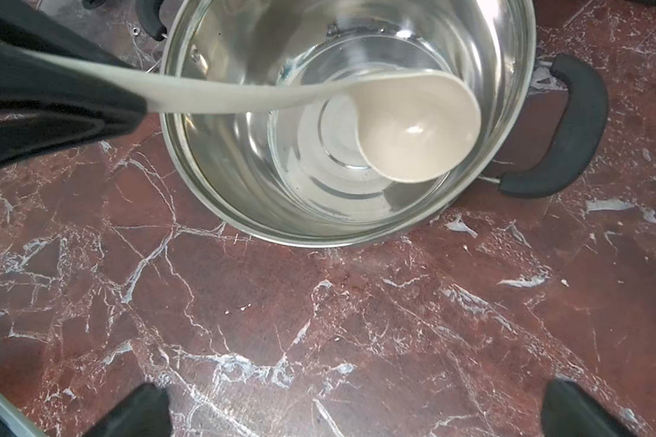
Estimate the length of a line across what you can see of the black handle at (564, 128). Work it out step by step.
Physical size ~ 7.6 cm
Endpoints: (532, 198), (592, 68)
Apparent size = sqrt((592 - 532)**2 + (198 - 68)**2) = 143 px
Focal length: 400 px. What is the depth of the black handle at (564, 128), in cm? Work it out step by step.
Distance = focal length * physical size / apparent size = 400 * 7.6 / 143 = 21.3 cm
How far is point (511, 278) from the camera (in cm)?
31.1
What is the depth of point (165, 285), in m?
0.38
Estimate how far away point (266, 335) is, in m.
0.34
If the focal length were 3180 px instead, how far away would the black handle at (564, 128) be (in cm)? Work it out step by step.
Distance = focal length * physical size / apparent size = 3180 * 7.6 / 143 = 169.0 cm
